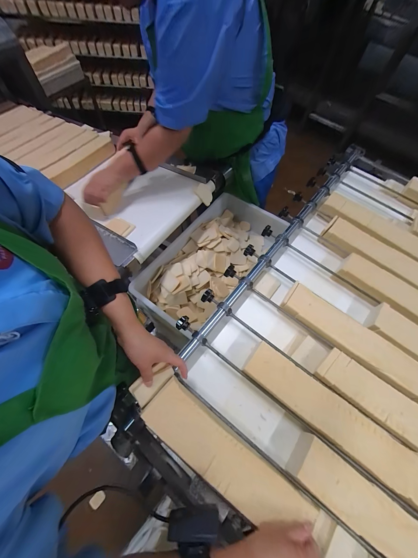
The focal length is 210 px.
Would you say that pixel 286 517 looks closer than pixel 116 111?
Yes

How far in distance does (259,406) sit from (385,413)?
24.0 cm

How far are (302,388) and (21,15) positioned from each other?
2999 millimetres

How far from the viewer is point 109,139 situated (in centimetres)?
90.7

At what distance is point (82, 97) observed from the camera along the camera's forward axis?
2034 millimetres

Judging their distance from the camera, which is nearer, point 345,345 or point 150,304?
point 345,345

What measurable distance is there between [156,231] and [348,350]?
654 mm

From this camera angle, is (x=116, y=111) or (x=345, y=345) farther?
(x=116, y=111)

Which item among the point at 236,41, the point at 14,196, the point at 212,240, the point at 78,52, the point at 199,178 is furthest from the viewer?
the point at 78,52

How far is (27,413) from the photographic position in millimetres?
172

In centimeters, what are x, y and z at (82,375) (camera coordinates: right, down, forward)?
(-13.9, 10.6, 23.2)

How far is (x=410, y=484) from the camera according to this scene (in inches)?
14.49

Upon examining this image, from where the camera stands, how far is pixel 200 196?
2.479ft

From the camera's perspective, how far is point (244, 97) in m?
0.66

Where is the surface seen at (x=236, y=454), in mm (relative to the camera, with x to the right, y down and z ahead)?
(48, 308, 371)

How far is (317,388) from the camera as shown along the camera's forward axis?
0.43 meters

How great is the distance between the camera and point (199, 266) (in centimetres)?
81.0

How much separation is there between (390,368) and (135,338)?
20.78 inches

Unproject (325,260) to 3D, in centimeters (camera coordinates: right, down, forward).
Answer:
(34.1, -5.3, 62.0)

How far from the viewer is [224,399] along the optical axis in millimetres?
452

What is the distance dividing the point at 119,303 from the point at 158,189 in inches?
23.38

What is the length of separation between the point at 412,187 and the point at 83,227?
1.02m

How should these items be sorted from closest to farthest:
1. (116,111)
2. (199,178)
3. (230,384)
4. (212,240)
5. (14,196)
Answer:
(14,196) → (230,384) → (199,178) → (212,240) → (116,111)
